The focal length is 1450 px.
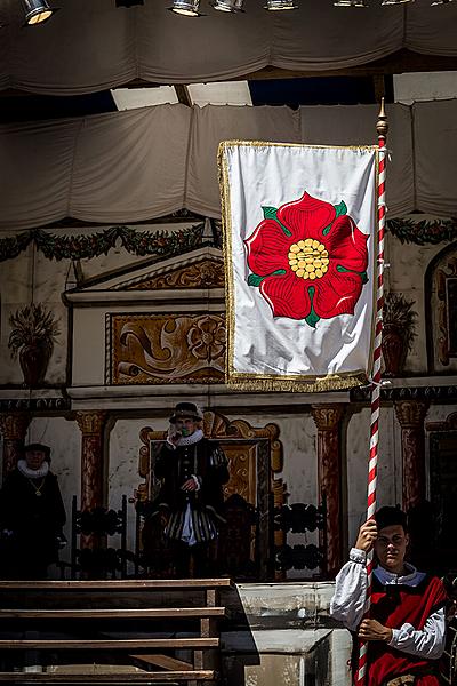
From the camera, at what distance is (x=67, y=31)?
10.2 meters

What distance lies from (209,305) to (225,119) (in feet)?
7.12

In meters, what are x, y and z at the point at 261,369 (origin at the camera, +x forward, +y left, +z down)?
(7.62, -0.17, 0.14)

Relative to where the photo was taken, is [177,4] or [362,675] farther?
[177,4]

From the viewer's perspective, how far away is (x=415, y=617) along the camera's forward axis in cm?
734

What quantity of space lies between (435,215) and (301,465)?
96.0 inches

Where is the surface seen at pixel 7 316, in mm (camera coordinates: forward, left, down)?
(13031, 1982, -241)

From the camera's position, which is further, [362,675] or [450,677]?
[450,677]

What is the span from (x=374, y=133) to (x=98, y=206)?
2.16 meters

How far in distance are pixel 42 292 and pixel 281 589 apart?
16.5ft

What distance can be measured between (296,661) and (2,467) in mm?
4732

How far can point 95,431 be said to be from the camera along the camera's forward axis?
1270 centimetres

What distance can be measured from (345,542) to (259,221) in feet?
16.3

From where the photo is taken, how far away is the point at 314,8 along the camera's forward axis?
395 inches

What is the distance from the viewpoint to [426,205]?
35.3ft

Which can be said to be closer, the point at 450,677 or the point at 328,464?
the point at 450,677

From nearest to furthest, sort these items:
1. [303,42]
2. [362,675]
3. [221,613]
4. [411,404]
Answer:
[362,675] < [221,613] < [303,42] < [411,404]

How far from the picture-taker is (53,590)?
890 centimetres

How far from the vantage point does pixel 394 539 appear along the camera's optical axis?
741 cm

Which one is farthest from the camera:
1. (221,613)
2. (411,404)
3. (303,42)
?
(411,404)

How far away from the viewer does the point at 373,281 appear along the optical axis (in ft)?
25.1

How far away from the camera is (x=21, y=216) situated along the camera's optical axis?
11.3 metres

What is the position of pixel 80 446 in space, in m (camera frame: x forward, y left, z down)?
(12.73, 1.30, 0.91)
